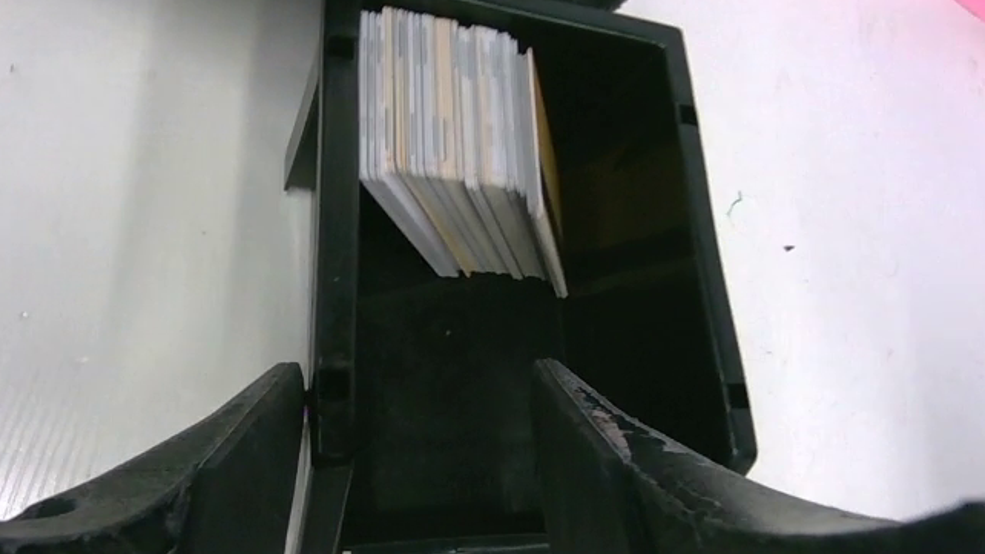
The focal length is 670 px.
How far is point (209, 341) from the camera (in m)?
0.215
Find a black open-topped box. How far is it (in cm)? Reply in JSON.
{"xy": [701, 232], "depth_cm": 20.1}
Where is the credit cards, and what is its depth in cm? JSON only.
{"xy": [456, 125], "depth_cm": 19.0}
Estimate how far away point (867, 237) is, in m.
0.338
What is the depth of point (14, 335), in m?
0.197
